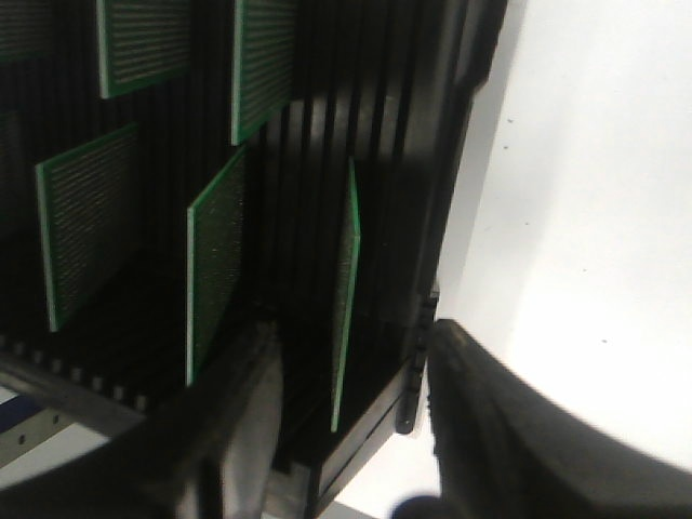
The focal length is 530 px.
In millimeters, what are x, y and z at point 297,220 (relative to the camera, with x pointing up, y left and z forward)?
(6, 20, 216)

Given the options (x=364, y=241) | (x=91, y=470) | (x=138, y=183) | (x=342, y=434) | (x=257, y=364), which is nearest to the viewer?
(x=91, y=470)

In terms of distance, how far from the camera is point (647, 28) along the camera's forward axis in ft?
0.586

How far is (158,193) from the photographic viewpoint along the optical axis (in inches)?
9.40

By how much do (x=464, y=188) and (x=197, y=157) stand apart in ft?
0.369

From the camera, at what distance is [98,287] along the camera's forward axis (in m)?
0.217

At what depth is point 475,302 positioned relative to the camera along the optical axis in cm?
22.1

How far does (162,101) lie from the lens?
0.225 metres

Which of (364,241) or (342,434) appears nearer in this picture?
(342,434)

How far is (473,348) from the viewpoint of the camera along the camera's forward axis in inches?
3.96

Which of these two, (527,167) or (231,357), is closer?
(231,357)

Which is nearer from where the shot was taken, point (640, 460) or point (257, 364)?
point (640, 460)

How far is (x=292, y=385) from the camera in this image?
185mm

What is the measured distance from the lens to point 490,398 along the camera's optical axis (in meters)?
0.084

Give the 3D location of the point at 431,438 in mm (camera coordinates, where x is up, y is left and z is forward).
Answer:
(-92, -38, 241)

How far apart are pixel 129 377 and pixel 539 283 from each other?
0.506 feet

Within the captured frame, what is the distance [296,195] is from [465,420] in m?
0.137

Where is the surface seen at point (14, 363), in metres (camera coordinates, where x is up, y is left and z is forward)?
(-0.047, 0.120, 0.194)

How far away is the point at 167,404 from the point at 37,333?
13.8 cm

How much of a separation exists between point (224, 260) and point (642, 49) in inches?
6.40

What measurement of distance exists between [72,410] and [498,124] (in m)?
0.185

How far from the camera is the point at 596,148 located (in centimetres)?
19.2

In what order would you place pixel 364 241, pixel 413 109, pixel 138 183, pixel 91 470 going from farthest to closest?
pixel 138 183, pixel 364 241, pixel 413 109, pixel 91 470
